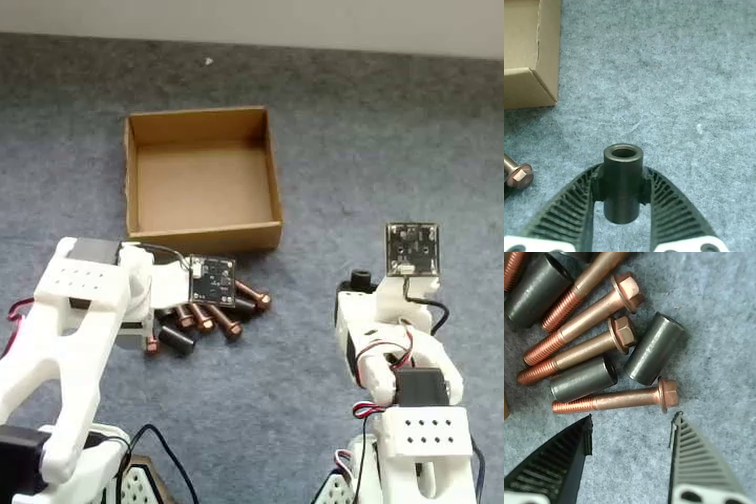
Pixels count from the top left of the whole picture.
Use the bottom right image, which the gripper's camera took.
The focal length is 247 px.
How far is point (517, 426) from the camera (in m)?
0.169
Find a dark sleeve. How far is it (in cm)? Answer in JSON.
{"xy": [584, 379], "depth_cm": 13.2}
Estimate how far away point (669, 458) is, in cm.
16.0
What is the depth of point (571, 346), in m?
0.141
